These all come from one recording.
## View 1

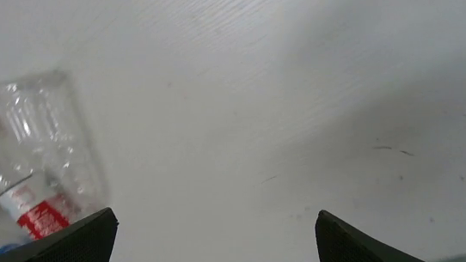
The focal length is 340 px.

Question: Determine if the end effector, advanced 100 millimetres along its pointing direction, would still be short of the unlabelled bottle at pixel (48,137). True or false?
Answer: True

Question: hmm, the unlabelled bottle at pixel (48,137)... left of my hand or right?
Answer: Left

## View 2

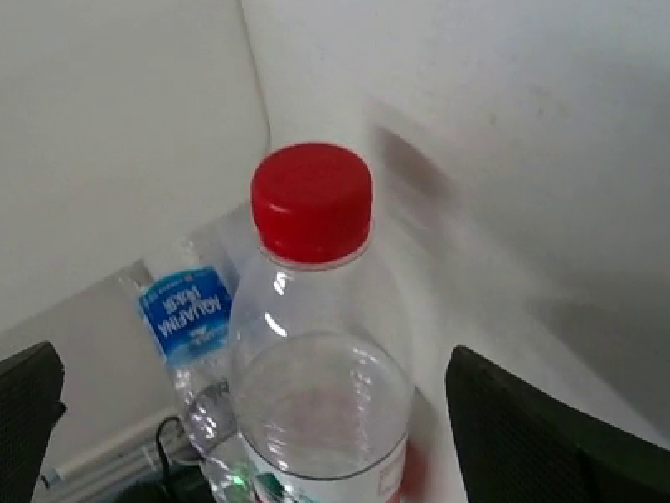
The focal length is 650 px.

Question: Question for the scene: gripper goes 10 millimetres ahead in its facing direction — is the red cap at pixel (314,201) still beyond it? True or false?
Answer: True

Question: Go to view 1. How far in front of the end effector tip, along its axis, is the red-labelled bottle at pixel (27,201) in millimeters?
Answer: 166 millimetres

